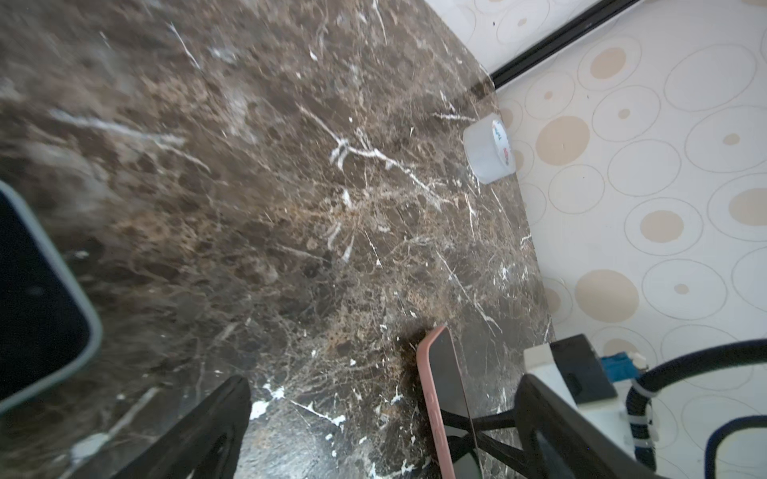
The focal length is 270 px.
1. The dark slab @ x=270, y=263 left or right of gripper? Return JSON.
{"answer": "left"}
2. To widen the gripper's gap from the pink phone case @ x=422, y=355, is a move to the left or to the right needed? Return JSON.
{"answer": "left"}
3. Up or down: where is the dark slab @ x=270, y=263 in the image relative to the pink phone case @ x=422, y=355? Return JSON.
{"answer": "up"}
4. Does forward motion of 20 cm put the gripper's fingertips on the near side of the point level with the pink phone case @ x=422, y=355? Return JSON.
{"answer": false}
